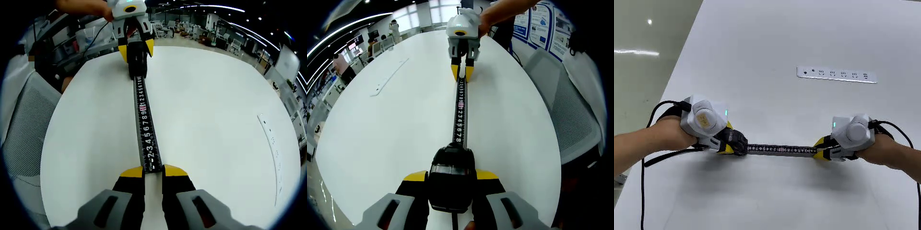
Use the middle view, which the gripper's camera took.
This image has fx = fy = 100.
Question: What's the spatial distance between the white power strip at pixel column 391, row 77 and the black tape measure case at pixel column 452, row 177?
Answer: 17 inches

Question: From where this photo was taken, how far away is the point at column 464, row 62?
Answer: 14 inches

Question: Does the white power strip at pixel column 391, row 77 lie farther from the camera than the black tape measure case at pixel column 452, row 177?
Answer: yes

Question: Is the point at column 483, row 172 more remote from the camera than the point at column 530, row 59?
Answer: no

